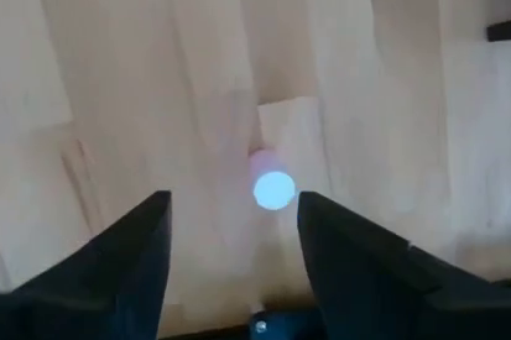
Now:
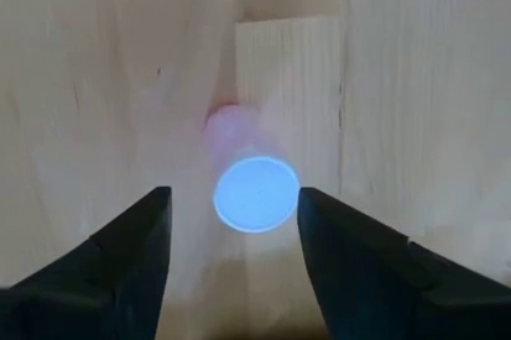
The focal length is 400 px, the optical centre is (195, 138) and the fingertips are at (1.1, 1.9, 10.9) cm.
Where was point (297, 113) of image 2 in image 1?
[298, 151]
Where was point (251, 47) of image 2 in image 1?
[268, 118]
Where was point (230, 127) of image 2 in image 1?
[260, 162]
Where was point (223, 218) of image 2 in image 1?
[263, 214]
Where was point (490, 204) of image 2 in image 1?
[430, 195]
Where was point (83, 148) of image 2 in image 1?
[180, 181]
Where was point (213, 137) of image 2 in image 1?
[252, 168]
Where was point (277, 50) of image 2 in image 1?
[282, 117]
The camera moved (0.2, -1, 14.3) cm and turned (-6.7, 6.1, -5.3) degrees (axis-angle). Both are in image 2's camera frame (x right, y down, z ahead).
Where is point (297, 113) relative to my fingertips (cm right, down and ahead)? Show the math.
In image 1: (298, 151)
Lens distortion: small
Without the rotation = (298, 151) rotated by (6.7, -6.1, 5.3) degrees = (254, 112)
Parallax in x = 254 − 297 = -43 px
Pixels from centre = 254 − 195 = 59 px
Depth = (focal length × move right − pixels from centre × move ahead) ÷ parallax = (400 × 0.2 − 59 × 14.3) ÷ (-43) = (80 − 843.7) ÷ (-43) = -763.7 ÷ (-43) = 17.8 cm
Right of the camera = (x − centre x) × depth ÷ focal length = (297 − 195) × 17.8 ÷ 400 = 4.5 cm
Down from the camera = (y − centre y) × depth ÷ focal length = (113 − 138) × 17.8 ÷ 400 = -1.1 cm
Offset = (right, down, depth) − fingertips = (4.5, -1.1, 17.8) − (1.1, 1.9, 10.9) = (3.4, -3.0, 6.9) cm
Between the fingers? no
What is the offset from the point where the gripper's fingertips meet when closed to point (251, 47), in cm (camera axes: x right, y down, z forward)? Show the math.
In image 1: (268, 118)
Lens distortion: small
Without the rotation = (268, 118) rotated by (6.7, -6.1, 5.3) degrees = (229, 76)
Parallax in y = 76 − 47 = 29 px
Pixels from centre = 76 − 138 = -62 px
Depth = (focal length × move down − pixels from centre × move ahead) ÷ parallax = (400 × (-1) − (-62) × 14.3) ÷ 29 = (-400 − (-886.6)) ÷ 29 = 486.6 ÷ 29 = 16.8 cm
Right of the camera = (x − centre x) × depth ÷ focal length = (251 − 195) × 16.8 ÷ 400 = 2.4 cm
Down from the camera = (y − centre y) × depth ÷ focal length = (47 − 138) × 16.8 ÷ 400 = -3.8 cm
Offset = (right, down, depth) − fingertips = (2.4, -3.8, 16.8) − (1.1, 1.9, 10.9) = (1.3, -5.7, 5.9) cm
Between the fingers? no
